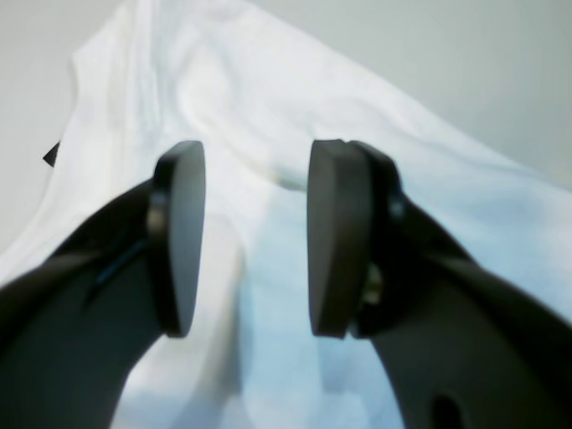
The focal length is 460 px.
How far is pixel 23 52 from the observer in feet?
0.627

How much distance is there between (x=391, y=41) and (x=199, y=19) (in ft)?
0.315

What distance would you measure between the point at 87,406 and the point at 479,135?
0.685 ft

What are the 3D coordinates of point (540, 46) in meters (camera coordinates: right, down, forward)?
(0.139, -0.092, 0.248)

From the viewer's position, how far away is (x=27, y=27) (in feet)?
0.638

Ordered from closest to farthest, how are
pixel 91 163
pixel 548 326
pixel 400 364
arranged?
1. pixel 548 326
2. pixel 400 364
3. pixel 91 163

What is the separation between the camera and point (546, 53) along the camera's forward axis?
247 millimetres

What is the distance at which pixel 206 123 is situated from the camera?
0.196 metres

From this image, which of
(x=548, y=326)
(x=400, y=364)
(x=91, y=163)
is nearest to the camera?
(x=548, y=326)

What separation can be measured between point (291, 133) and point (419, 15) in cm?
10.2

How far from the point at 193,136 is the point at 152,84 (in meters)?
0.032

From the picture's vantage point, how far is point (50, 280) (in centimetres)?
6.9

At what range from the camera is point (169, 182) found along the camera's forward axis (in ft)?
0.287

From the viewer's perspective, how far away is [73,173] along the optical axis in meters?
0.182

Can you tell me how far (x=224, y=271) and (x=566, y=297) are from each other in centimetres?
15.0

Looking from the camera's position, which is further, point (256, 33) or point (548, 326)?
point (256, 33)

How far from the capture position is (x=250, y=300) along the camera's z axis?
7.19 inches

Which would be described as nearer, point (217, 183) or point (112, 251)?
point (112, 251)

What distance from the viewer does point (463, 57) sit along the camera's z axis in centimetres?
23.6

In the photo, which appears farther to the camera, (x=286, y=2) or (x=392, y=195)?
(x=286, y=2)

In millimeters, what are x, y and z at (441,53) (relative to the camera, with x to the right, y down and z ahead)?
(80, -83, 234)

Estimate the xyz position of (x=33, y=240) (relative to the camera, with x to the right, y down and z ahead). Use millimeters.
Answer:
(-97, 10, 172)

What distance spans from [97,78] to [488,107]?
188 mm
